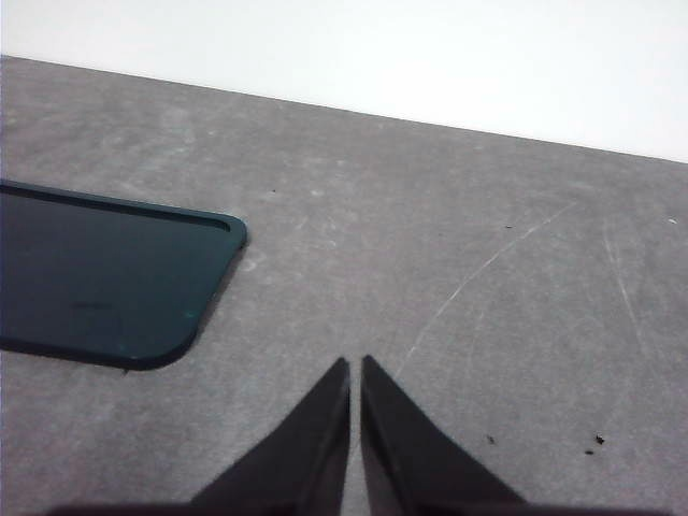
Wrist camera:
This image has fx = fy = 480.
- I want to know how far the dark tray at (97, 274) is from the camera.
- about 31.6 cm
- Camera distance of pixel (53, 421)?
- about 22.8 cm
- If I'm looking through this camera, how far away is pixel (85, 182)?
- about 42.1 cm
- What is the distance between the dark tray at (97, 274) and pixel (85, 182), measured point to point?
- about 14.5 cm
- depth of pixel (161, 118) relative to pixel (4, 276), how much more
- about 26.7 cm
- What's the z-distance of pixel (231, 113) from the camera?
- about 62.0 cm
- Ranking pixel (129, 143) and pixel (116, 22) by distance from the camera, which comes out farther?
- pixel (116, 22)
